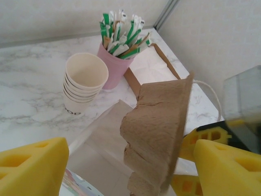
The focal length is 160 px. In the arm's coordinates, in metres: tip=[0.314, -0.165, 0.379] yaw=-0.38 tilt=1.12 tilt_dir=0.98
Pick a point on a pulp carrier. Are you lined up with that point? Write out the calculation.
Pulp carrier: at (157, 134)
Going straight down, the gripper lands at: (70, 184)
Gap right in the picture ≈ 0.016 m
Gap up in the picture ≈ 0.009 m
Picture right, in the arm's axes = (cos(yaw), sin(yaw)) = (cos(-0.38), sin(-0.38)) = (0.929, -0.371)
Picture up, in the arm's axes = (-sin(yaw), cos(yaw)) = (0.371, 0.929)
Move = gap right × picture right + gap up × picture up = 0.016 × (0.929, -0.371) + 0.009 × (0.371, 0.929) = (0.018, 0.002) m
Target = tip + move = (0.314, -0.165) + (0.018, 0.002) = (0.332, -0.163) m
Distance to move = √(0.018² + 0.002²) = 0.018 m
Lined up (within 0.02 m)? 0.018 < 0.02, so yes
